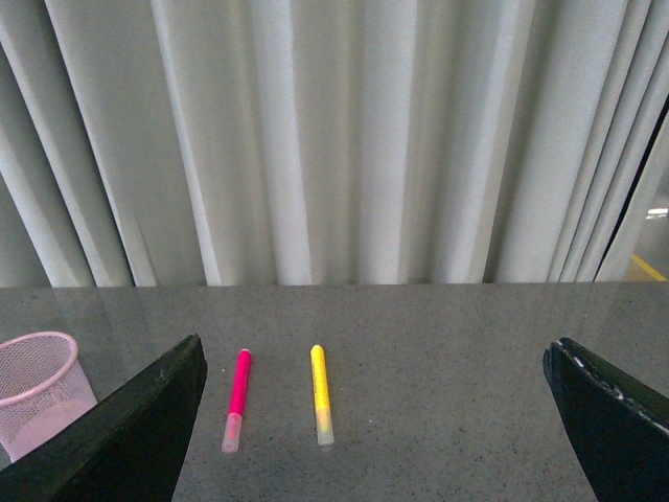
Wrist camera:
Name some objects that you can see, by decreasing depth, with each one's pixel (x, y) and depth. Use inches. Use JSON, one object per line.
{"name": "yellow marker", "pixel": [321, 394], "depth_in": 18.0}
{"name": "pink marker", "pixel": [230, 443], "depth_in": 16.1}
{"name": "pink mesh basket", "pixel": [44, 388], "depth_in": 13.5}

